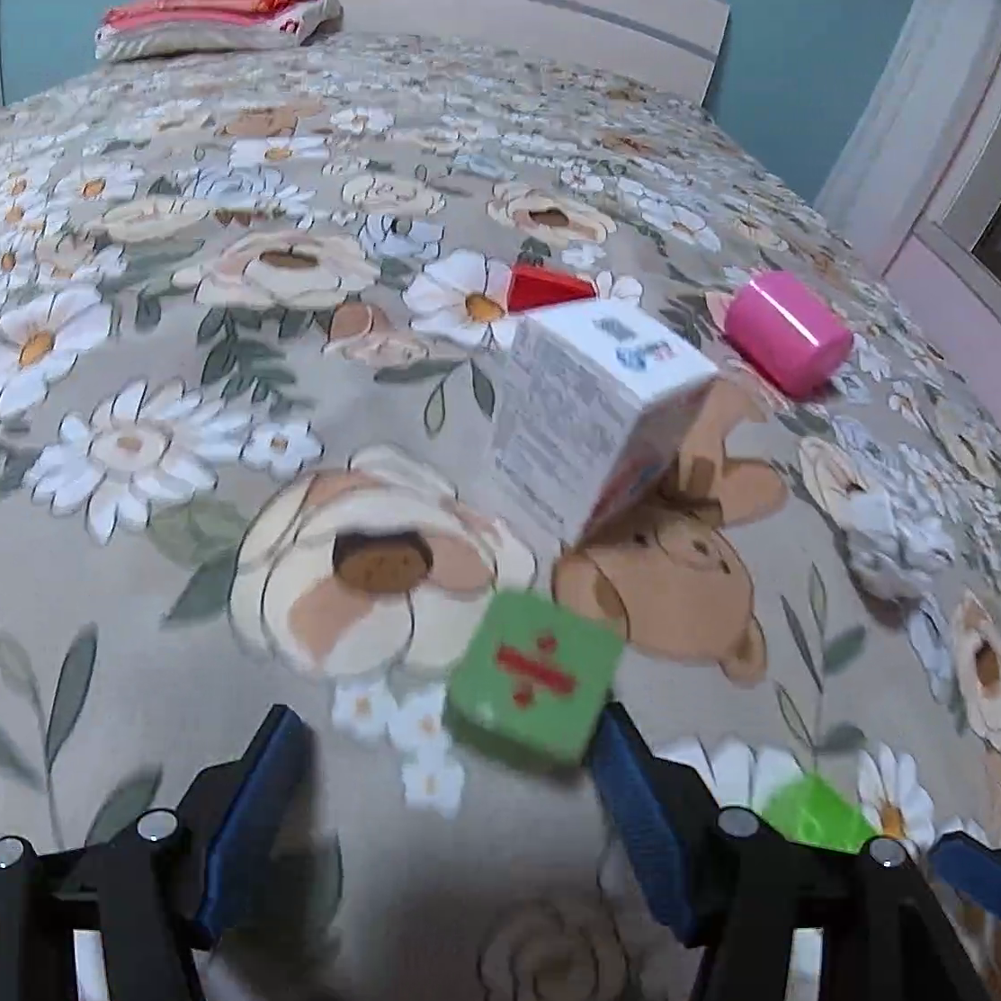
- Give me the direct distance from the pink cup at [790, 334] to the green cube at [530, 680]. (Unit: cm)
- Best guess: 23.8 cm.
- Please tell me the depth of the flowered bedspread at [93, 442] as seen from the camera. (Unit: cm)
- Roughly 14.4 cm from the viewpoint.
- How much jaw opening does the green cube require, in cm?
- The green cube: about 2.9 cm.
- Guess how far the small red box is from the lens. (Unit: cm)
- I'd estimate 22.2 cm.
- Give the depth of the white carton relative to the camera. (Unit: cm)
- Roughly 12.7 cm.
